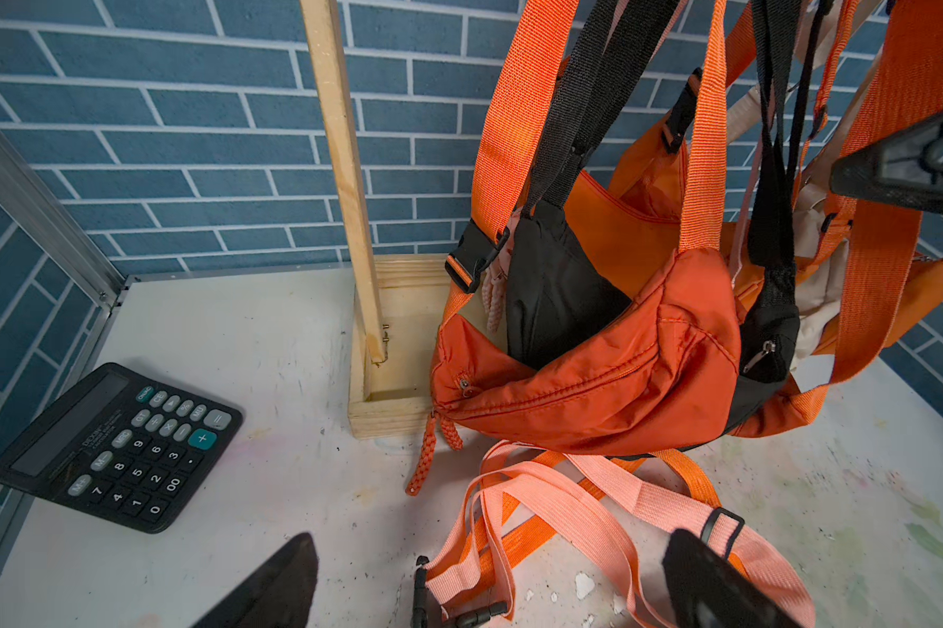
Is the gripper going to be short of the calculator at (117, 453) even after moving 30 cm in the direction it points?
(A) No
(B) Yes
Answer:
(A) No
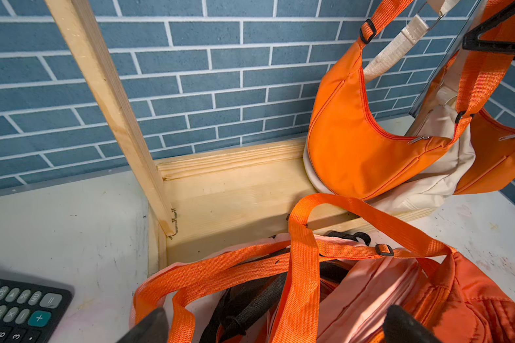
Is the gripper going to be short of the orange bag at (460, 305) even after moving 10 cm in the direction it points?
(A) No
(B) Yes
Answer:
(A) No
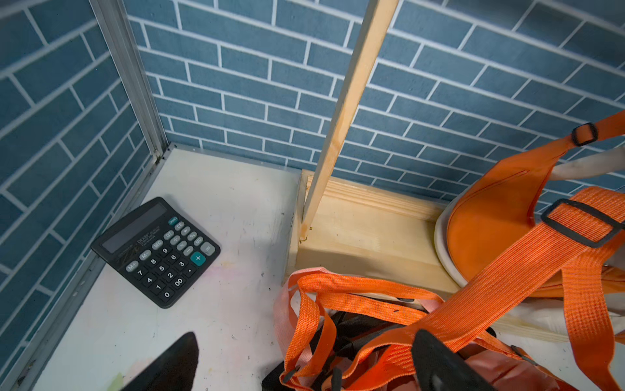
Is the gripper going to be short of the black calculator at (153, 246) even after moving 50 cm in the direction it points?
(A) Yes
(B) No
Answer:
(B) No
